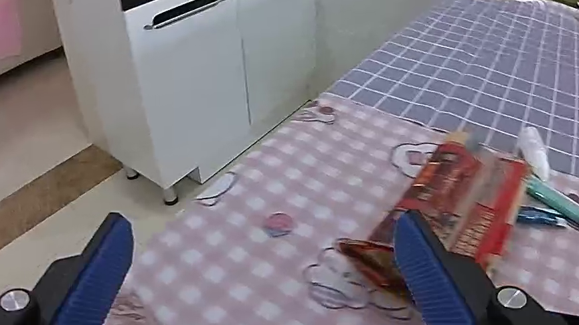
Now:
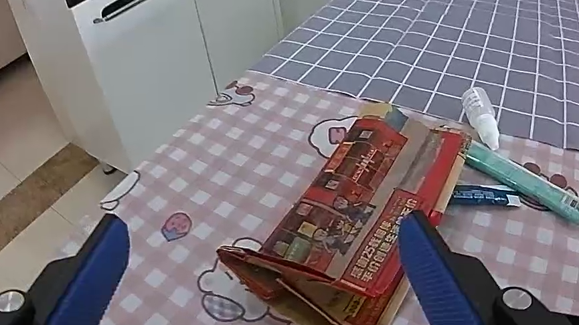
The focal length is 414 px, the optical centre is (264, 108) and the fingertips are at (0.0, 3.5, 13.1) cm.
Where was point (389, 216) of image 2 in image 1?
[472, 225]
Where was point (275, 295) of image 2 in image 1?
[389, 283]
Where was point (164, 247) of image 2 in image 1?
[268, 243]
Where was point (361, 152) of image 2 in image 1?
[446, 171]
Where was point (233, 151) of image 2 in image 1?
[323, 163]
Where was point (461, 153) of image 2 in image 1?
[524, 179]
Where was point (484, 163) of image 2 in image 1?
[536, 191]
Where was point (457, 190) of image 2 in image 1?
[520, 209]
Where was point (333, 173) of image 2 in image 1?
[424, 187]
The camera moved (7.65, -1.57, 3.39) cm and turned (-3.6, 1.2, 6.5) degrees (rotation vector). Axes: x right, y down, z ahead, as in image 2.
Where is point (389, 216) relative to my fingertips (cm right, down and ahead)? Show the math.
Same point in image 1: (472, 225)
Lens distortion: too large to triangulate
Depth by eye ≈ 24.0 cm
Right of the camera ≈ 7.7 cm
Down from the camera ≈ 6.7 cm
From the fingertips = (right, down, depth) - fingertips = (7.7, 6.7, 24.0) - (0.0, 3.5, 13.1) = (7.7, 3.2, 10.9) cm
Would closing now pinch that exact spot? no
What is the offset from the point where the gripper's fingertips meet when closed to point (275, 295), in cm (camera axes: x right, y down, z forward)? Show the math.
Same point in image 1: (389, 283)
Lens distortion: too large to triangulate
Depth by eye ≈ 20.3 cm
Right of the camera ≈ 0.6 cm
Down from the camera ≈ 9.9 cm
From the fingertips = (right, down, depth) - fingertips = (0.6, 9.9, 20.3) - (0.0, 3.5, 13.1) = (0.6, 6.4, 7.2) cm
Would closing now pinch that exact spot? no
